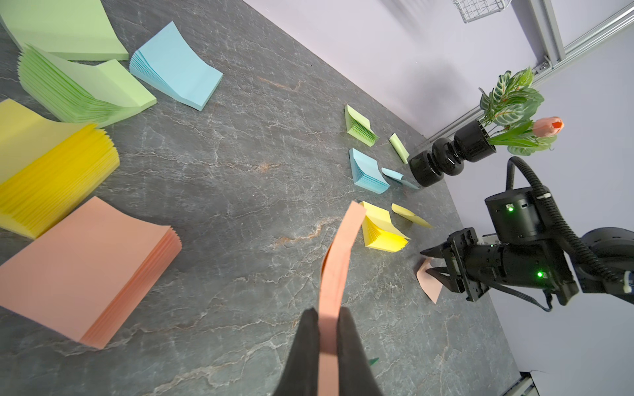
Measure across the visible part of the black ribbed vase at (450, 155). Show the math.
Actual size ≈ 9.7 cm
Edges: (440, 138), (460, 172)
Apparent size = √((460 - 440)² + (172 - 138)²) = 39 px
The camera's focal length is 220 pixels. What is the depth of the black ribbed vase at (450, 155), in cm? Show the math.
Distance = focal length · actual size / apparent size = 220 · 9.7 / 39 = 54.7 cm
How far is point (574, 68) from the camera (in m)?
0.64
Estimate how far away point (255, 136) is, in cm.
31.9
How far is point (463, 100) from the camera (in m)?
0.76
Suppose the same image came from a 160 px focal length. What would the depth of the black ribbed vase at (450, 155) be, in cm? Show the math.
Distance = focal length · actual size / apparent size = 160 · 9.7 / 39 = 39.8 cm
